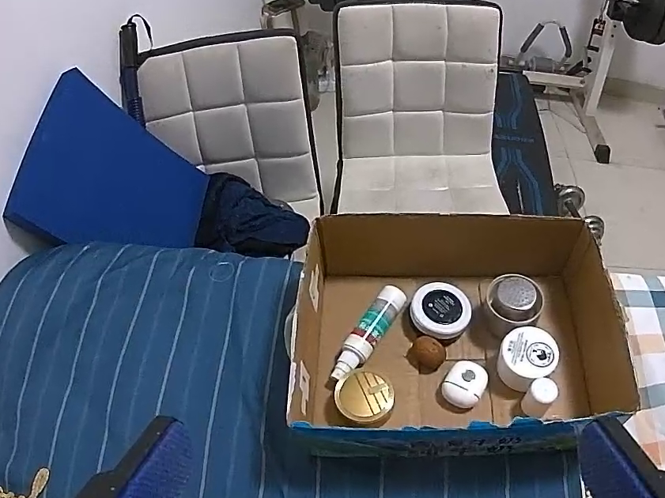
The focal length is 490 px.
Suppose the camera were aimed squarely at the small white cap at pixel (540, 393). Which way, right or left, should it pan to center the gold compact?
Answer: Left
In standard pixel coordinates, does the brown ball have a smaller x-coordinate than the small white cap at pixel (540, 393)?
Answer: Yes
